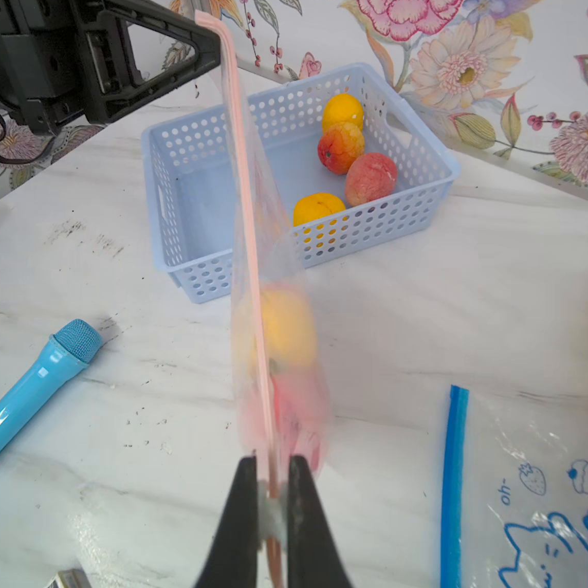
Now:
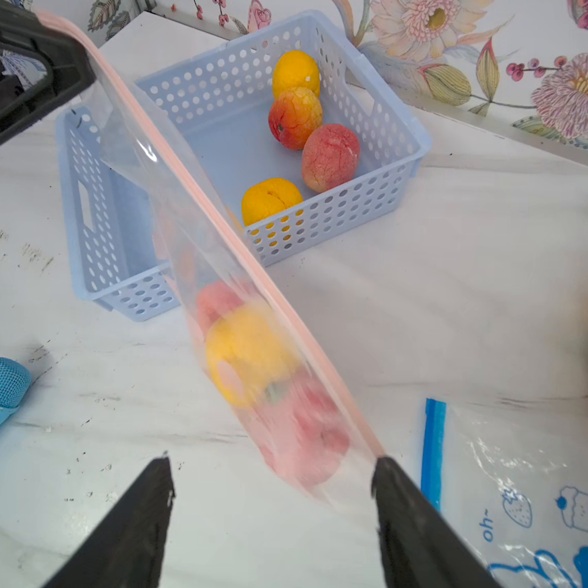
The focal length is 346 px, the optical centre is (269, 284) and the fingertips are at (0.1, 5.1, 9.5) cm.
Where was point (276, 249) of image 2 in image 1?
[321, 250]
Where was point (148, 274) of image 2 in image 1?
[215, 256]
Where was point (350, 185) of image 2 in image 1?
[390, 199]
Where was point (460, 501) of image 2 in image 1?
[480, 472]
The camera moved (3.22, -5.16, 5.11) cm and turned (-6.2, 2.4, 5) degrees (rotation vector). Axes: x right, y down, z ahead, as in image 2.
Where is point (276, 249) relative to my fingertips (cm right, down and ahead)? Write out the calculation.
Same point in image 1: (321, 250)
Lens distortion: small
Corrected for the turn = (321, 250) rotated by (6.2, -2.4, -5) degrees = (302, 208)
Disparity in y = 208 − 249 = -41 px
Pixels from centre = 208 − 284 = -76 px
Depth = (focal length × move down − pixels from centre × move ahead) ÷ disparity = (346 × (-5.16) − (-76) × 5.11) ÷ (-41) = (-1785.36 − (-388.36)) ÷ (-41) = -1397 ÷ (-41) = 34.1 cm
Right of the camera ≈ 0.8 cm
Down from the camera ≈ -3.2 cm
From the fingertips = (right, down, depth) − fingertips = (0.8, -3.2, 34.1) − (0.1, 5.1, 9.5) = (0.7, -8.3, 24.6) cm
Between the fingers? no
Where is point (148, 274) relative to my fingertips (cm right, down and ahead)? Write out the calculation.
Same point in image 1: (215, 256)
Lens distortion: small
Corrected for the turn = (215, 256) rotated by (6.2, -2.4, -5) degrees = (195, 223)
Disparity in y = 223 − 274 = -51 px
Pixels from centre = 223 − 284 = -61 px
Depth = (focal length × move down − pixels from centre × move ahead) ÷ disparity = (346 × (-5.16) − (-61) × 5.11) ÷ (-51) = (-1785.36 − (-311.71)) ÷ (-51) = -1473.65 ÷ (-51) = 28.9 cm
Right of the camera = (x − centre x) × depth ÷ focal length = (148 − 269) × 28.9 ÷ 346 = -10.1 cm
Down from the camera = (y − centre y) × depth ÷ focal length = (274 − 284) × 28.9 ÷ 346 = -0.8 cm
From the fingertips = (right, down, depth) − fingertips = (-10.1, -0.8, 28.9) − (0.1, 5.1, 9.5) = (-10.2, -5.9, 19.4) cm
Between the fingers? no
